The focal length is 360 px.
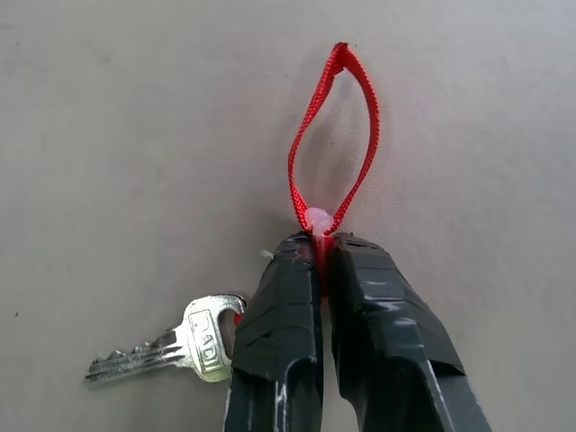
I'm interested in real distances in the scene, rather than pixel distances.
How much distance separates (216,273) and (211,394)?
0.113 ft

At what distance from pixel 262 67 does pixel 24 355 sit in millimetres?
118

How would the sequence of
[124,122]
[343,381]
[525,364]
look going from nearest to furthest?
[343,381] → [525,364] → [124,122]

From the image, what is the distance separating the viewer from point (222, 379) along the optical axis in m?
0.102

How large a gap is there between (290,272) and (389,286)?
0.065 ft

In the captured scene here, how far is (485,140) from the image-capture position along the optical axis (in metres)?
0.105

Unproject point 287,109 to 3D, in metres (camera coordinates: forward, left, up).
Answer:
(0.112, -0.002, 0.034)

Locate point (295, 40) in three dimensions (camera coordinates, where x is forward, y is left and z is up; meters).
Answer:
(0.116, -0.004, 0.058)

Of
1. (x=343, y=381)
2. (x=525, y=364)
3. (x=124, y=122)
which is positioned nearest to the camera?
(x=343, y=381)

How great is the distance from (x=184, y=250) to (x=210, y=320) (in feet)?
0.074

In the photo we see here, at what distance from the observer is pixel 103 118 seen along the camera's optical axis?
0.121m

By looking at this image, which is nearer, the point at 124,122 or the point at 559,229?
the point at 559,229

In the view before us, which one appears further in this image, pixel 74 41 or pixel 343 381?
pixel 74 41

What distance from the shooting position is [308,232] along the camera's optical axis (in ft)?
0.329

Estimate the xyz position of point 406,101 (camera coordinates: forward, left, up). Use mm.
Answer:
(108, -38, 35)

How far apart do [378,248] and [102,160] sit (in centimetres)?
9.3

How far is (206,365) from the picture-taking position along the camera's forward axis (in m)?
0.102

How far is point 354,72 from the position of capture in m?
0.107

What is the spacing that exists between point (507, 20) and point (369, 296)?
4.19 inches

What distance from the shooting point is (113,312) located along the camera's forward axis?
0.355ft

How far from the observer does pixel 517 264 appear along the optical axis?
3.86 inches

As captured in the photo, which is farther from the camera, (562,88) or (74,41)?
(74,41)

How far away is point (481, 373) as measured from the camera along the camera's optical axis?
0.093 m
